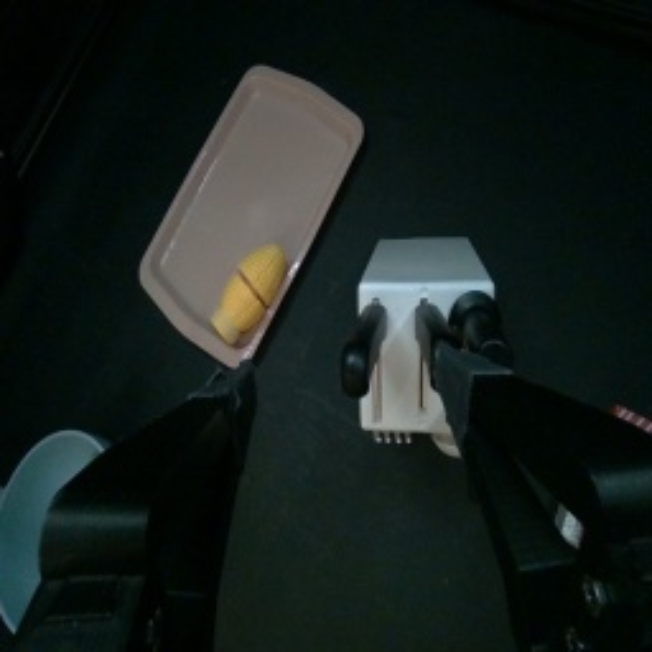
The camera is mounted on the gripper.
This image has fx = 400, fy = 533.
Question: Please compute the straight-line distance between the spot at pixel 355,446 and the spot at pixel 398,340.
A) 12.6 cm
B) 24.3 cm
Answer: A)

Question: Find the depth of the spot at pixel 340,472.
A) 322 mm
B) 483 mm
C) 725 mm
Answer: A)

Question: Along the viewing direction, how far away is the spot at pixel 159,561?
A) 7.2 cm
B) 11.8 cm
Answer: A)

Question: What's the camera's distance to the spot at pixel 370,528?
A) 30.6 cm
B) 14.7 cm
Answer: A)

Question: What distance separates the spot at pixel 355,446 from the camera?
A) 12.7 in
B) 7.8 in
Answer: A)

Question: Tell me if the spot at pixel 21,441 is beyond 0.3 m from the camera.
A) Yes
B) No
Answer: A)

